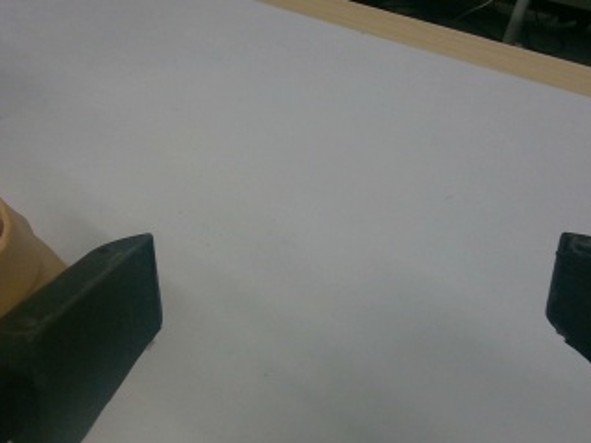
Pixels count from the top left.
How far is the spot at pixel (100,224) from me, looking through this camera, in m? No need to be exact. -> The depth is 0.23 metres.
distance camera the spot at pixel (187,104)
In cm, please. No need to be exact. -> About 31 centimetres from the camera.
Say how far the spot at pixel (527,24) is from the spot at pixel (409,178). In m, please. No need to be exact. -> Approximately 1.81 metres.
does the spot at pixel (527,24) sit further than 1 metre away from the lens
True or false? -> True
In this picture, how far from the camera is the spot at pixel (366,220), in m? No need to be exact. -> The depth is 0.23 metres.
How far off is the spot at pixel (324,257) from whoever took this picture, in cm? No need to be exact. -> Around 21 centimetres.
